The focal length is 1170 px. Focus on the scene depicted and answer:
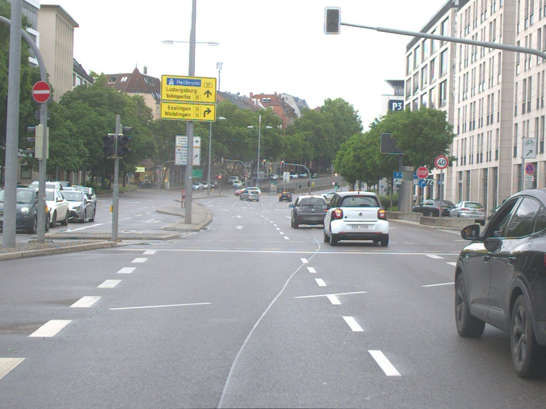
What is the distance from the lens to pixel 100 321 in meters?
13.6

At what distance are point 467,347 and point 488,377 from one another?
70.6 inches

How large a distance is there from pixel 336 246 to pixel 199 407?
2269 cm

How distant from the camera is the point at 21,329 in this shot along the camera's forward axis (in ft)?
42.1

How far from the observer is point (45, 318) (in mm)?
14007

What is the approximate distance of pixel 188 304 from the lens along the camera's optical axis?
15892 mm

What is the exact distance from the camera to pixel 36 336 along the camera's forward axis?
12173 mm

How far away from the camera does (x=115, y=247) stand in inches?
1112

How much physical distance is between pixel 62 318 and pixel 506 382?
5.98 meters

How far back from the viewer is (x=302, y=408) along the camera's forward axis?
27.8 ft

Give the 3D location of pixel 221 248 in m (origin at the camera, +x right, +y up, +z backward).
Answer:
(-1.25, -1.07, -28.62)

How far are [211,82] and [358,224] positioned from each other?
22.9 m

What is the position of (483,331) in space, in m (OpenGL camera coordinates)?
(2.10, -1.25, -11.65)

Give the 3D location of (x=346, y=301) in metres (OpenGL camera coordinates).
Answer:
(1.02, -1.34, -16.24)

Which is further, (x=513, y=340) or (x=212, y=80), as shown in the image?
(x=212, y=80)

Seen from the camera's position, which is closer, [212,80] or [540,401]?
[540,401]

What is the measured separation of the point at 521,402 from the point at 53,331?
18.6ft

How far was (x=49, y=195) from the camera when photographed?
40.3 metres

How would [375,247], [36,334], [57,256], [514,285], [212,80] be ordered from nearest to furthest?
[514,285] < [36,334] < [57,256] < [375,247] < [212,80]

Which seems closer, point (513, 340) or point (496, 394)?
point (496, 394)

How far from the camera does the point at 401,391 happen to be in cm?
931

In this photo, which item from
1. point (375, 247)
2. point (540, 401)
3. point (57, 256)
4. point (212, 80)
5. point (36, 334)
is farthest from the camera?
point (212, 80)

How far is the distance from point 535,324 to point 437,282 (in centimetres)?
1017
